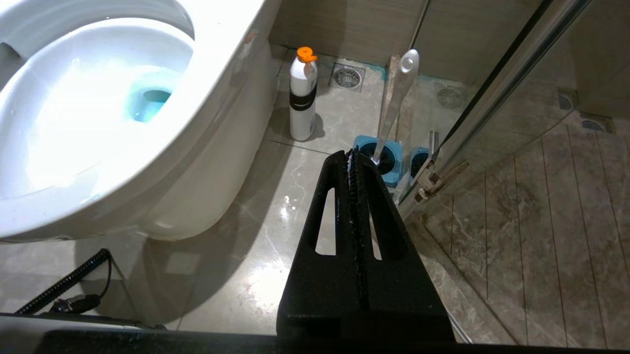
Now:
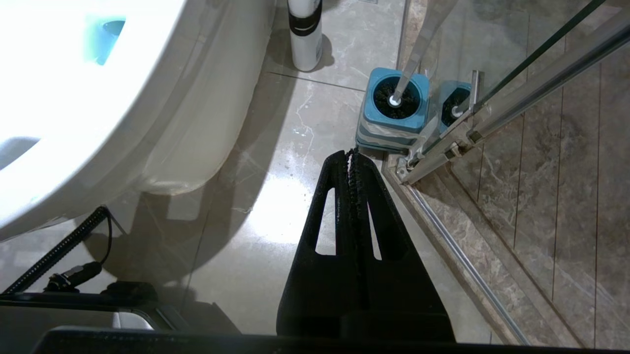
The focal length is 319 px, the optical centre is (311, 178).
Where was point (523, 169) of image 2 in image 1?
[489, 227]
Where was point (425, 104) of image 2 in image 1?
[399, 164]
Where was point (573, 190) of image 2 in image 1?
[534, 247]
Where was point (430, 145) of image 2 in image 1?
[404, 196]
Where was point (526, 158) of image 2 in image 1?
[491, 217]
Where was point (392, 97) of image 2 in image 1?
[372, 158]
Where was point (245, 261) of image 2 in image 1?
[236, 307]
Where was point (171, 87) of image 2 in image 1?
[203, 130]
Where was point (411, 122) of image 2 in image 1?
[388, 178]
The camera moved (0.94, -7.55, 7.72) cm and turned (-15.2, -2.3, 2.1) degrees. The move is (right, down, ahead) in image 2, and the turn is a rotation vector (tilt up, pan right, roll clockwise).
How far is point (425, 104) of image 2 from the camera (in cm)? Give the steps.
Match in image 1: (399, 164)
Lens distortion: small
Without the rotation = (399, 164) rotated by (15.2, 2.3, -2.1) degrees = (416, 72)
Disparity in y = 72 - 104 = -32 px
Pixels from centre = 72 - 178 = -106 px
Depth = (focal length * move down - pixels from centre * move ahead) / disparity = (319 * (-7.55) - (-106) * 7.72) / (-32) = (-2408.45 - (-818.32)) / (-32) = -1590.13 / (-32) = 49.7 cm
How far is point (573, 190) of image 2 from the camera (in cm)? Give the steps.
Match in image 1: (534, 247)
Lens distortion: too large to triangulate
Depth by eye: about 62.6 cm
